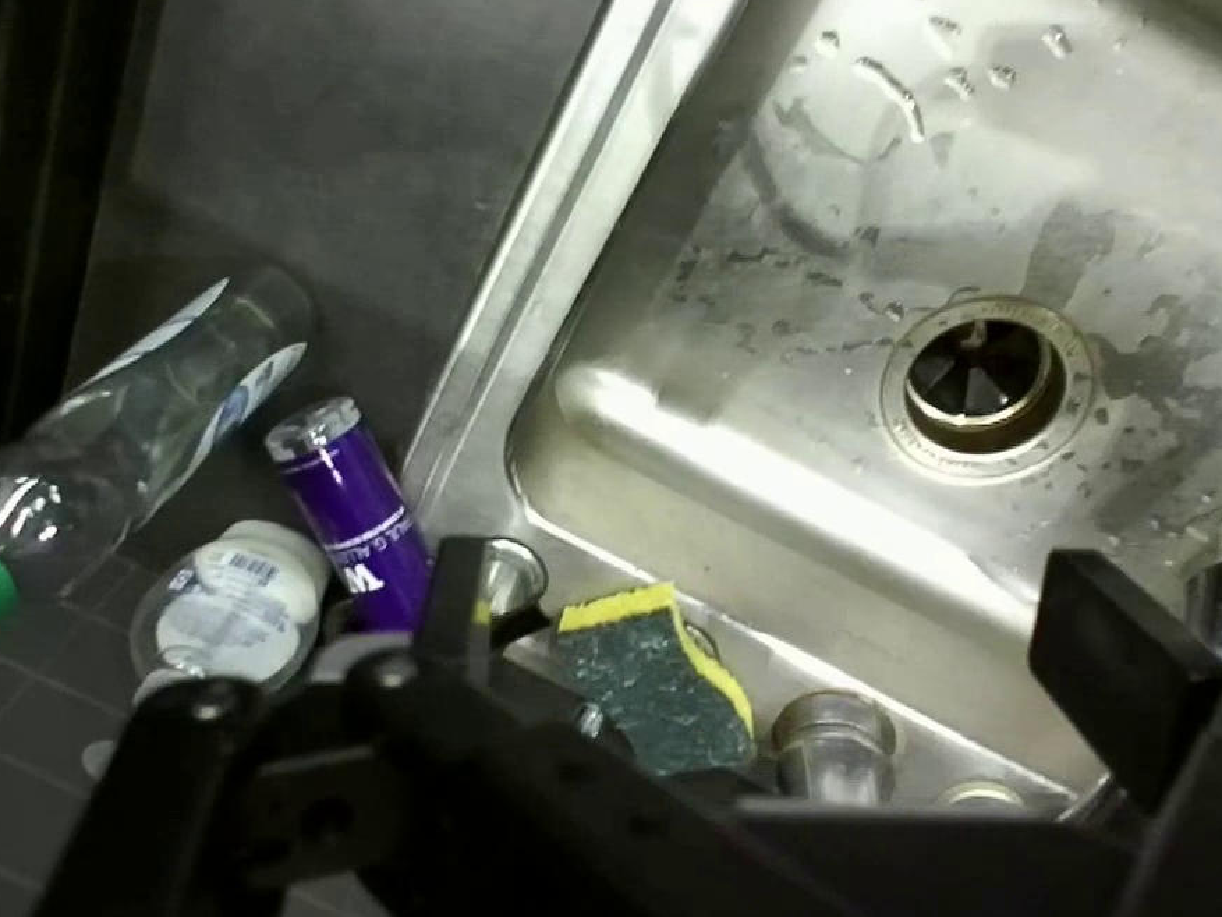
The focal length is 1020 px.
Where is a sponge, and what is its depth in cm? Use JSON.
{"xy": [645, 675], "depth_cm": 52.9}
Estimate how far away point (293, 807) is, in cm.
11.1
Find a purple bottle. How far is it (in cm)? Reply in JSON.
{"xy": [323, 449], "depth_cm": 48.2}
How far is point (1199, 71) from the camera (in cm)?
48.5
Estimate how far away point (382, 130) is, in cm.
44.1
